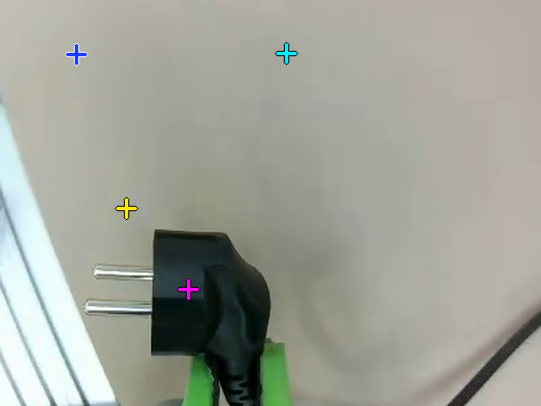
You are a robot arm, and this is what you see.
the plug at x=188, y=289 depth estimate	11.6 centimeters.
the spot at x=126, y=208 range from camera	20.6 centimeters.
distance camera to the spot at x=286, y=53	20.2 centimeters.
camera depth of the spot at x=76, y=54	20.1 centimeters.
